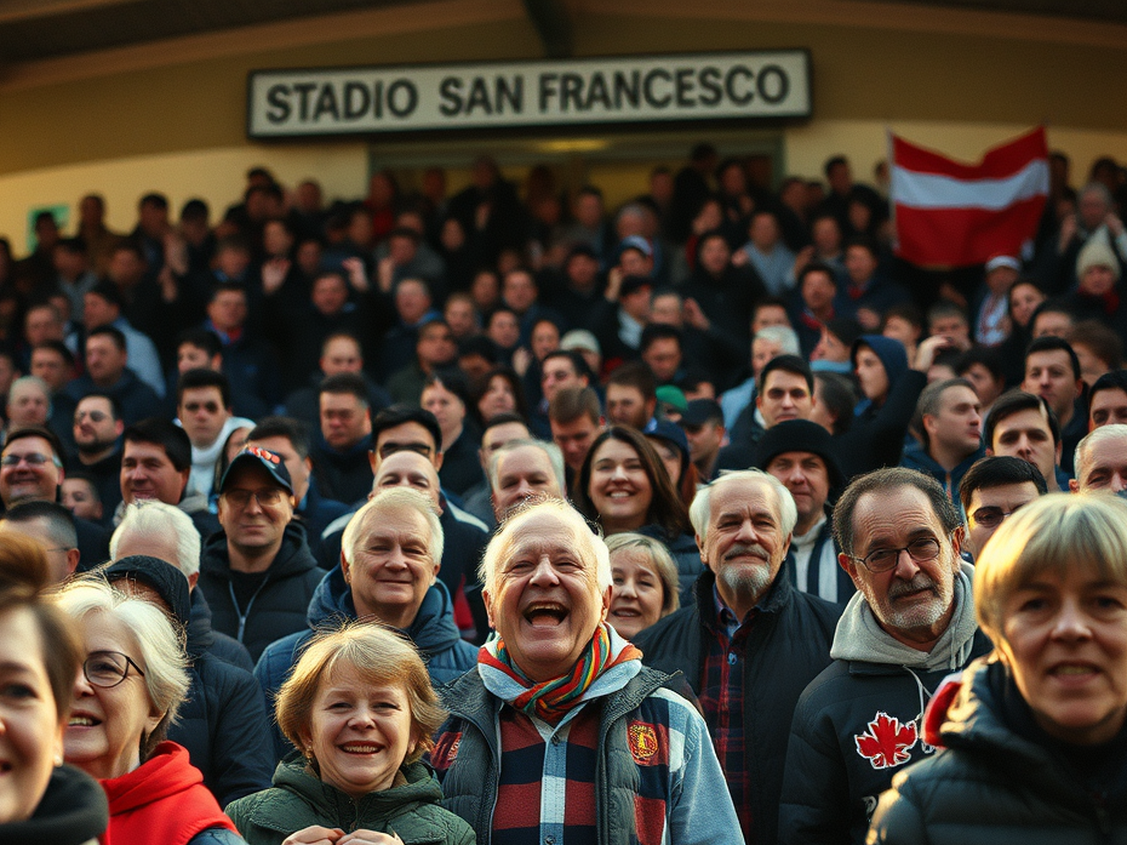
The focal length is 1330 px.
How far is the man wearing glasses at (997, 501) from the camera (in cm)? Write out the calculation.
Edges: (964, 548), (1041, 473)
Real size ≈ 32.2 cm
Apparent size = √((1041 - 964)² + (548 - 473)²) = 107 px
Distance = focal length · real size / apparent size = 1330 · 32.2 / 107 = 400.2 cm
